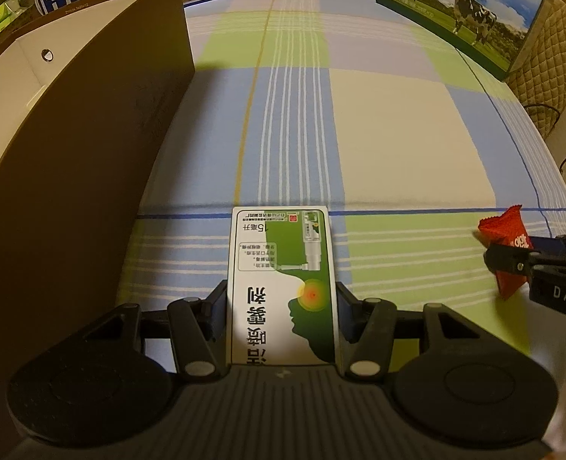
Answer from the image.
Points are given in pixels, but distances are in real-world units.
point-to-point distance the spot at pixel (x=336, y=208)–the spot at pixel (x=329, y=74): 6.3 inches
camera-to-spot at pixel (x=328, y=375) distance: 2.4 inches
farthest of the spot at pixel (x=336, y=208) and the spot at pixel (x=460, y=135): the spot at pixel (x=460, y=135)
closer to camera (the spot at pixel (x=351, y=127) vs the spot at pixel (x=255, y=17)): the spot at pixel (x=351, y=127)
